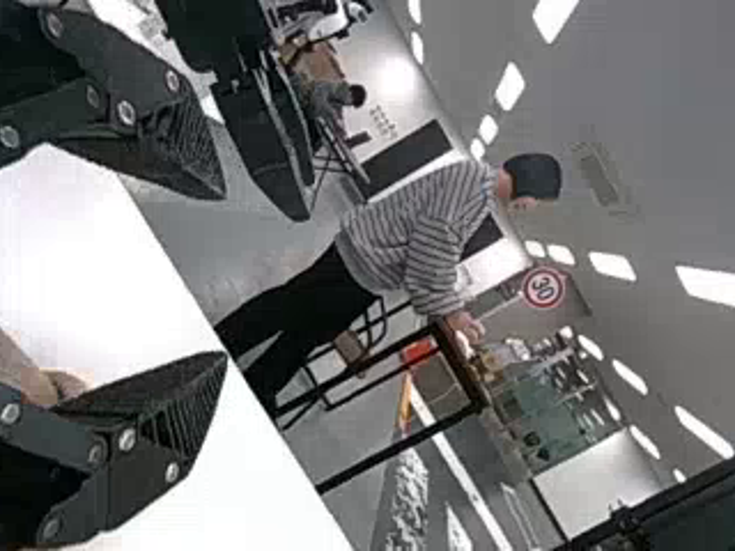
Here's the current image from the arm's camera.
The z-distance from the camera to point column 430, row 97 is 8.450 meters.
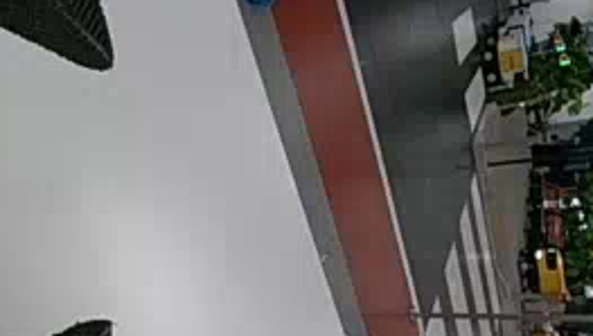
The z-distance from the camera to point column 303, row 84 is 2.641 meters.
